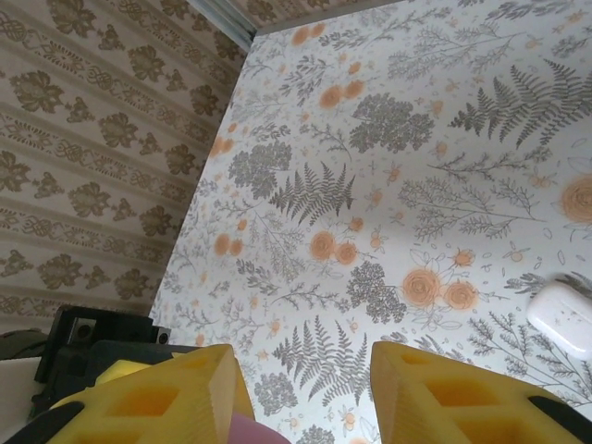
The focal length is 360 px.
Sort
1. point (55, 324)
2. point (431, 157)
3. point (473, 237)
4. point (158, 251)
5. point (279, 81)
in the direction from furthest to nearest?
point (158, 251) → point (279, 81) → point (431, 157) → point (473, 237) → point (55, 324)

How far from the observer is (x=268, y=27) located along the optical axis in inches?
29.99

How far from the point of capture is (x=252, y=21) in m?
0.79

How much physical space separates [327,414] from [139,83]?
2.155 feet

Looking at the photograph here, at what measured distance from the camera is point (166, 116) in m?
0.74

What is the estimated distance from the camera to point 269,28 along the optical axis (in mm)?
756

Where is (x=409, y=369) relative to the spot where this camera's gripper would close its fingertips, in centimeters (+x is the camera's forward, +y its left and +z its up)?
(-2.0, -2.2, 0.5)

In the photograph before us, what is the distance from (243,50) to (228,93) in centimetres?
10.8

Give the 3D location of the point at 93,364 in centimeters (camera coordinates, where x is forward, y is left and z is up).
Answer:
(14.6, 8.3, -5.8)

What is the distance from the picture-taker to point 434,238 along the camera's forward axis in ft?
1.31

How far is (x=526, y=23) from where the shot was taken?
1.315 feet

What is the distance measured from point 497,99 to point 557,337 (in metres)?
0.25

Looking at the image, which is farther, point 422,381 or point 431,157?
point 431,157

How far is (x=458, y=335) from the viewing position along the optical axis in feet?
1.17

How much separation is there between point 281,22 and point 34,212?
1.915 ft

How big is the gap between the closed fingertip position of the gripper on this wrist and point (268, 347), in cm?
43.2

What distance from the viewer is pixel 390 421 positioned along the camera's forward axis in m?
0.08

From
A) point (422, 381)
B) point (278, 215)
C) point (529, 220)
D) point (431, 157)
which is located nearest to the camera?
point (422, 381)

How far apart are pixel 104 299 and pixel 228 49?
0.60 metres

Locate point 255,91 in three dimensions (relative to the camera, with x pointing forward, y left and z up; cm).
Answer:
(70.2, 8.4, 25.4)

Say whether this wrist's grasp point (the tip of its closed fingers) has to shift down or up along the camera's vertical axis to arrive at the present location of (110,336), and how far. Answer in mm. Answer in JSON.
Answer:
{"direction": "down", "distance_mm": 20}

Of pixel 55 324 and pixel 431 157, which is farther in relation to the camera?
pixel 431 157

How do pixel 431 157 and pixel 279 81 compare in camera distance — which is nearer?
pixel 431 157

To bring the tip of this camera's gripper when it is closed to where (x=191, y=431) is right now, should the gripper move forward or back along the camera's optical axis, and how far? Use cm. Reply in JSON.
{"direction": "back", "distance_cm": 3.3}

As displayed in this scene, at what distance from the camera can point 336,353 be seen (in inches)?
17.06

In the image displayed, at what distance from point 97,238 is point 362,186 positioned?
0.52 m

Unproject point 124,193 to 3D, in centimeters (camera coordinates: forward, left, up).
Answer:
(71.1, 34.5, 5.5)
